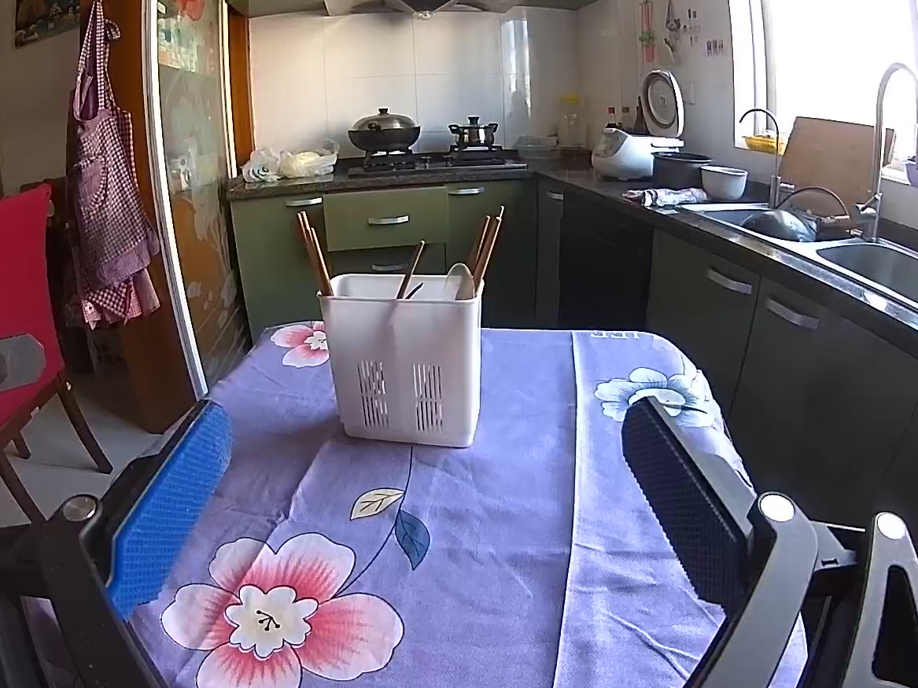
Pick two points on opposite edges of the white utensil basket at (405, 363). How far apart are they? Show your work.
Physical size: about 13.7 cm
Opposite edges: (330, 359), (480, 361)
Size in pixels = sqrt((480 - 330)^2 + (361 - 359)^2) = 150 px
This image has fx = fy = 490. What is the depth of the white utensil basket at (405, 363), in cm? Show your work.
Distance = focal length * physical size / size in pixels = 490 * 13.7 / 150 = 44.8 cm
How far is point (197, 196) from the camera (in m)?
1.57
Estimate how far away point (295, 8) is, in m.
2.01
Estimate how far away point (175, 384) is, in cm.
146.0
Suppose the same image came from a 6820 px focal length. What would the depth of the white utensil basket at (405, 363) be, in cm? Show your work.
Distance = focal length * physical size / size in pixels = 6820 * 13.7 / 150 = 622.9 cm
